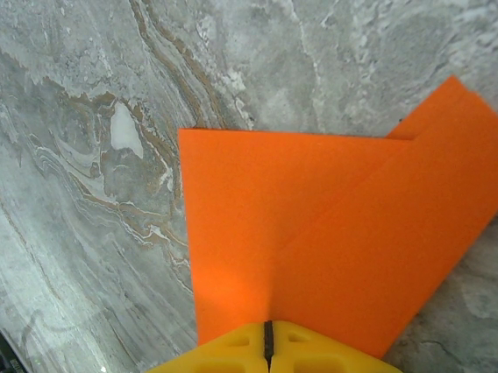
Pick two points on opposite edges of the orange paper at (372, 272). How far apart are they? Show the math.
Physical size ≈ 4.5 cm
Edge pixels: (346, 137), (387, 348)
Apparent size = √((387 − 346)² + (348 − 137)²) = 215 px
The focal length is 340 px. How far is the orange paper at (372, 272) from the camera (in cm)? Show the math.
Distance = focal length × physical size ÷ apparent size = 340 × 4.5 ÷ 215 = 7.1 cm
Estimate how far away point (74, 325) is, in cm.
22.2
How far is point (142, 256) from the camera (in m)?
0.135
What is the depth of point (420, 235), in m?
0.061
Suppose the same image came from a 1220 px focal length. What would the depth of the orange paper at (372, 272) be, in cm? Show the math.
Distance = focal length × physical size ÷ apparent size = 1220 × 4.5 ÷ 215 = 25.5 cm
